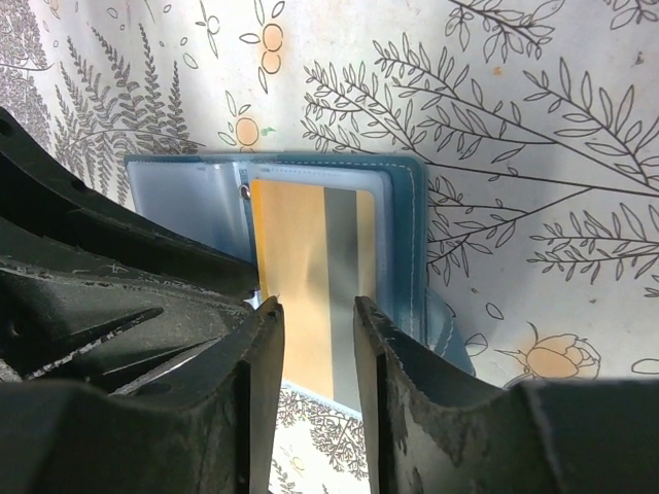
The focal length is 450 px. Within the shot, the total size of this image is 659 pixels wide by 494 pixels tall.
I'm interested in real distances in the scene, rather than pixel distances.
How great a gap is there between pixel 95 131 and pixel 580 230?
0.808 feet

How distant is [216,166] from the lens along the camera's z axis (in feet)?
0.59

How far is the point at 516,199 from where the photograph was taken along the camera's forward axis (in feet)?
0.39

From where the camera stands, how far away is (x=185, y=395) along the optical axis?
7.0 cm

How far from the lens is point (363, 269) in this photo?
5.77 inches

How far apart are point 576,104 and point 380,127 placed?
54mm

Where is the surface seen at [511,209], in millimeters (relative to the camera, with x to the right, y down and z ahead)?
(49, -10, 121)

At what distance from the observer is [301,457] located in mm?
218

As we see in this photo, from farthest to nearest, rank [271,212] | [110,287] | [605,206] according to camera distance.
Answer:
[271,212] > [110,287] > [605,206]

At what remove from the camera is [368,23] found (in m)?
0.13

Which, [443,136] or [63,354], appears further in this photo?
[63,354]

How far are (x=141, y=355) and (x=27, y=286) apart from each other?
45 millimetres

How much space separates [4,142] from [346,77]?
0.406ft

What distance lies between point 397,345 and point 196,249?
0.11 metres

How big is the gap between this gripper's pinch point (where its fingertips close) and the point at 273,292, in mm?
35

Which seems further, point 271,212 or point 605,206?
point 271,212

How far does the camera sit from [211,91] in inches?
7.09

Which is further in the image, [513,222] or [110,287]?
[110,287]

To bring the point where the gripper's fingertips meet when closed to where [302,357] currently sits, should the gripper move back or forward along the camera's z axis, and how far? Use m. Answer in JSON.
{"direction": "forward", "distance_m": 0.029}

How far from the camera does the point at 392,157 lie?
0.14 metres

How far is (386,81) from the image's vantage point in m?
0.13

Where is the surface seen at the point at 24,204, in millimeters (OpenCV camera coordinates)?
(-113, -16, 162)

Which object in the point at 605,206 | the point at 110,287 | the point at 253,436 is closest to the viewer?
the point at 253,436

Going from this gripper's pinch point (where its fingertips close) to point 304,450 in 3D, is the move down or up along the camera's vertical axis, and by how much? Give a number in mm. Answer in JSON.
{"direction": "down", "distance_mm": 79}

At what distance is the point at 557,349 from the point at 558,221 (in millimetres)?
37

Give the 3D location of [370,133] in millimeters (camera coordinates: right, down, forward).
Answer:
(13, -36, 141)

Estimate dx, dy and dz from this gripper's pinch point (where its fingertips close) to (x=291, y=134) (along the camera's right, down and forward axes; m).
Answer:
(-0.010, -0.061, 0.012)
